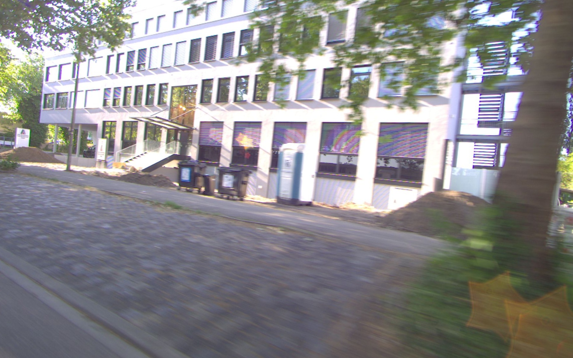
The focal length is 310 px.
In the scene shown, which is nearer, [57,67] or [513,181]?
[513,181]

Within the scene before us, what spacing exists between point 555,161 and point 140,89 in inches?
1273

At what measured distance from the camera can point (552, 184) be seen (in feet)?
9.92

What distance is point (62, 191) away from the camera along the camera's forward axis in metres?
10.5

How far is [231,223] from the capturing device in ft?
25.3

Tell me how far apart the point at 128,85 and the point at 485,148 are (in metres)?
31.2

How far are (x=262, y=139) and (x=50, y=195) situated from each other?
13707 millimetres

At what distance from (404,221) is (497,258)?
19.1 feet

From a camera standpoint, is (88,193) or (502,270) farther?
(88,193)

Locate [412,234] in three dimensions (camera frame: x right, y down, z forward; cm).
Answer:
(324, 139, 796)

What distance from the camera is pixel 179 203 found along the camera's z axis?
9801 millimetres

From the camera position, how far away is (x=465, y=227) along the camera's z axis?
318 inches

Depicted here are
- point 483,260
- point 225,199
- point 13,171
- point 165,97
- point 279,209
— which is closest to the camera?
point 483,260

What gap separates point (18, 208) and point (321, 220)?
7479mm

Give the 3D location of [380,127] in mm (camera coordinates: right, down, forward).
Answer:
(5289, -2767, 17509)

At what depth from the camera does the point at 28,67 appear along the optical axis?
58169 millimetres

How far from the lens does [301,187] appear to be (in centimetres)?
1175

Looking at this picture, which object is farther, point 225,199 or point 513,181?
point 225,199

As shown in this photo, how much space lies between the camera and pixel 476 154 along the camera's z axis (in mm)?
24738

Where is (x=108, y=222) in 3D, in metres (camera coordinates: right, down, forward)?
(-3.83, 0.90, 6.74)

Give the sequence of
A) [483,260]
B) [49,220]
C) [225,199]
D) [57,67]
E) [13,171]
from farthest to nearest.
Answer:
[57,67]
[13,171]
[225,199]
[49,220]
[483,260]

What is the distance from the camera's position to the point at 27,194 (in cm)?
934

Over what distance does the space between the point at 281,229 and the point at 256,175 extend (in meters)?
14.9
